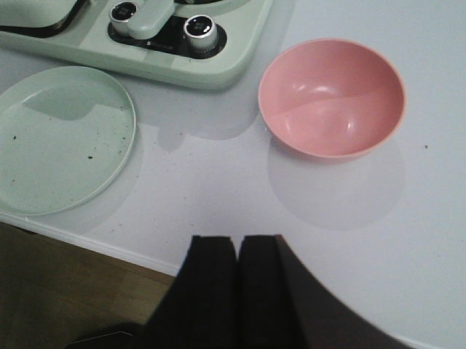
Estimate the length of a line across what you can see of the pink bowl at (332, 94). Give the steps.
True size ≈ 13.2 cm
Edge pixels: (268, 67), (394, 129)
Size in the image = √((394 − 268)² + (129 − 67)²) = 140 px
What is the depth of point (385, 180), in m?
0.358
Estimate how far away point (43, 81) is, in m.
0.430
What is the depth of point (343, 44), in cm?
36.3
